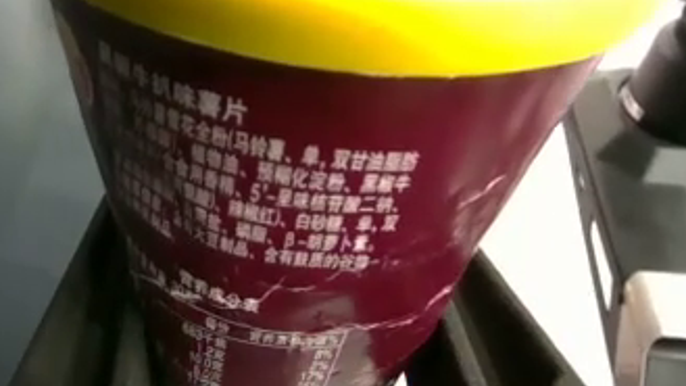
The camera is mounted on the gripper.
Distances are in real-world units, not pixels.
[INFO] direct distance the point at (x=53, y=76)–the point at (x=651, y=293): 37.1 cm
[INFO] the point at (x=505, y=318) distance from lens: 9.4 cm
[INFO] the point at (x=468, y=215) z-depth: 6.8 cm
